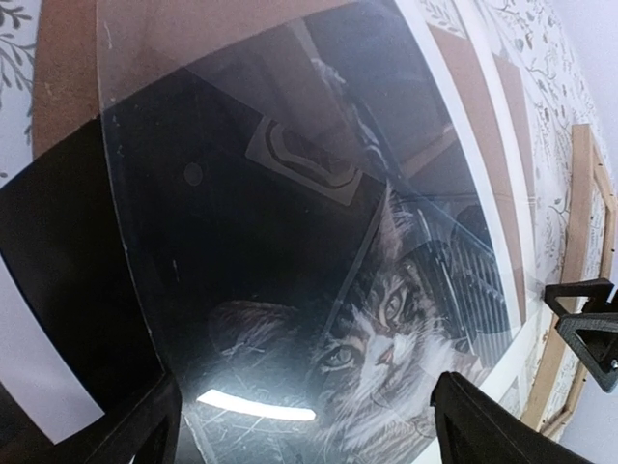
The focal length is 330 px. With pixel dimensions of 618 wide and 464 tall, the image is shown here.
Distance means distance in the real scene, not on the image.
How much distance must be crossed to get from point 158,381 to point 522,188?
0.255 meters

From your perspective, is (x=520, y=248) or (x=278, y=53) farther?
(x=520, y=248)

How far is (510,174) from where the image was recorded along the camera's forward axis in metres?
0.199

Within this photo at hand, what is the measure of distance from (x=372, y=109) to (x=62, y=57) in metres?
0.118

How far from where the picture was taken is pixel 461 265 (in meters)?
0.170

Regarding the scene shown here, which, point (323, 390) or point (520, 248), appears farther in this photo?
point (520, 248)

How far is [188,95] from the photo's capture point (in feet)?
0.308

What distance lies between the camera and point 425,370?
6.36 inches

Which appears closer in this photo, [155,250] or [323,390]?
[155,250]

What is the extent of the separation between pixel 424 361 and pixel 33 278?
6.98 inches

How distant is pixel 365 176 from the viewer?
0.131 m

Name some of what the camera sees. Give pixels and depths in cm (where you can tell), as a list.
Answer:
- cat [386, 338]: 14.3 cm
- clear pane [242, 116]

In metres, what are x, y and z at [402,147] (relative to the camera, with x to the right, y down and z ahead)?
(0.043, -0.036, 0.141)

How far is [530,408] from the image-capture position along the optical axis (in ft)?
0.906

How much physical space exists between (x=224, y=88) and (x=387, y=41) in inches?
3.35

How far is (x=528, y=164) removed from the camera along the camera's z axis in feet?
0.713

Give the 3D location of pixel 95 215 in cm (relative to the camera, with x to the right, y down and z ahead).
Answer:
(-6.1, -0.4, 8.2)

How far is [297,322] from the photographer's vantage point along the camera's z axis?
0.390 feet
